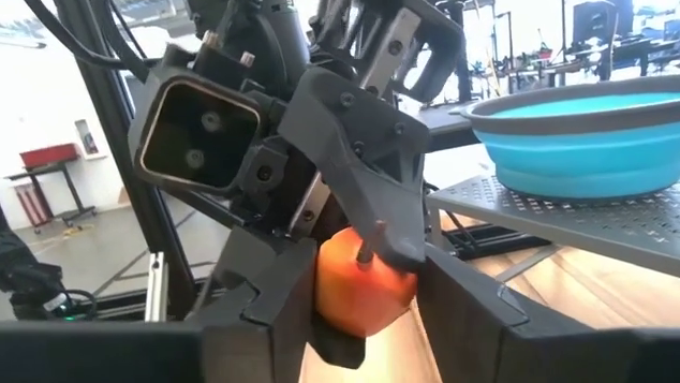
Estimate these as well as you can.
I want the depth gap: how far behind the spot at column 415, row 327 is the spot at column 534, row 60 (cm)? Digits only. 361.8
